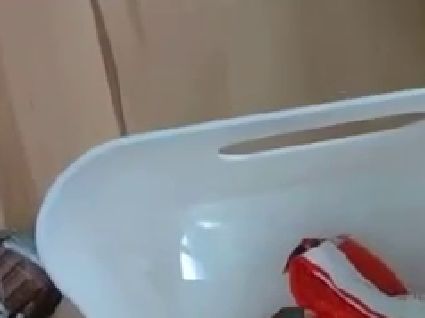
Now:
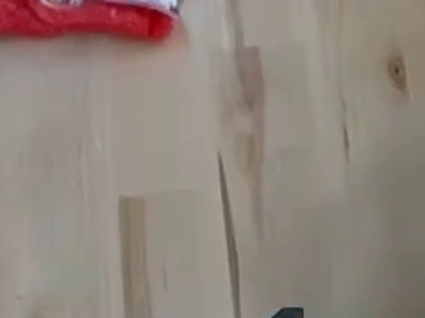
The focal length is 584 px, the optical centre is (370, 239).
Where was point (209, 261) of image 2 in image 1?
[81, 69]
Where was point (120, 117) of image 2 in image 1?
out of view
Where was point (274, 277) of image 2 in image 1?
[161, 84]
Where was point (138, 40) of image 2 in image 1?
out of view
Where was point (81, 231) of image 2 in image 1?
out of view
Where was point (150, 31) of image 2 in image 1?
out of view
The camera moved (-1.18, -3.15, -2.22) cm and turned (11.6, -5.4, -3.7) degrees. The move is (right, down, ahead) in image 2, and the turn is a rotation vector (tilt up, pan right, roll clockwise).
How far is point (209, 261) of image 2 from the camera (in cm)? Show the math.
In image 1: (81, 69)
Lens distortion: small
With the camera's turn undone = (81, 69) rotated by (-11.6, 5.4, 3.7) degrees = (163, 181)
Shift in y = 181 - 261 = -80 px
Pixels from centre = 181 - 239 = -58 px
Depth = (focal length * move down - pixels from centre * move ahead) / shift = (584 * (-3.15) - (-58) * (-2.22)) / (-80) = (-1839.6 - 128.76) / (-80) = -1968.36 / (-80) = 24.6 cm
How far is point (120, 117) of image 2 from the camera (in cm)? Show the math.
In image 1: out of view, so can't triangulate
Depth by eye: about 25.3 cm
